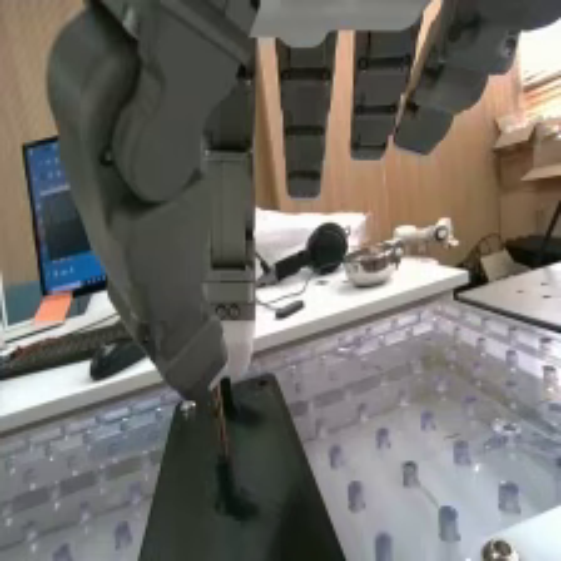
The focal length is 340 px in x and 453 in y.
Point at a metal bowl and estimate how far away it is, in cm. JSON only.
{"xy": [371, 266], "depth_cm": 68.2}
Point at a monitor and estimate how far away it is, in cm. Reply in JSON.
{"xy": [66, 259], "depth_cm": 88.2}
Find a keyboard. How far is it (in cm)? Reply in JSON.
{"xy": [73, 346], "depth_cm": 72.6}
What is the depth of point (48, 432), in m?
0.251
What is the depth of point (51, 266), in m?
0.881
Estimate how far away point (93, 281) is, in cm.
88.3
